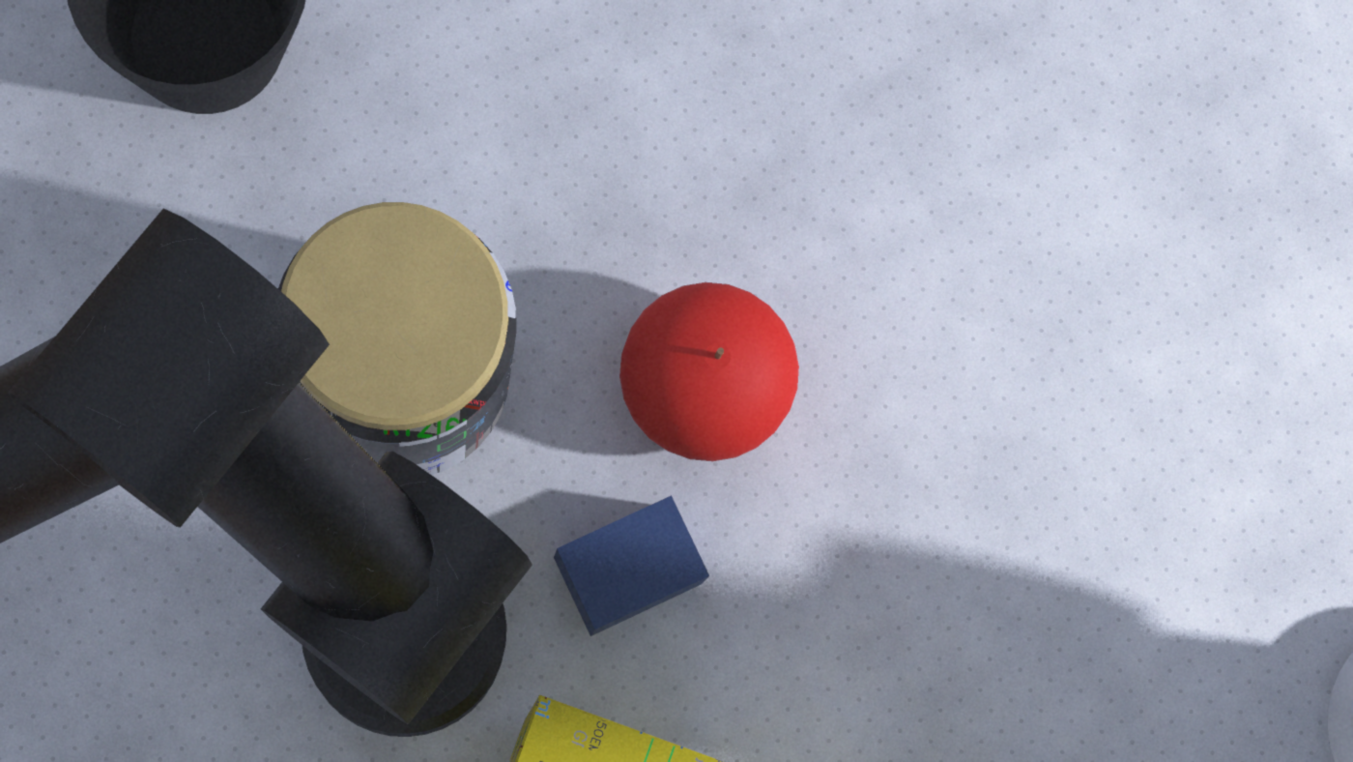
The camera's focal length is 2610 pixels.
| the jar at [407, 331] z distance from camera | 36.1 in |
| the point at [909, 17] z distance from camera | 42.5 in |
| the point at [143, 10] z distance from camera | 41.2 in |
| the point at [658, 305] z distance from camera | 39.4 in |
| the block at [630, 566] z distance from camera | 39.3 in |
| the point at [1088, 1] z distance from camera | 42.8 in |
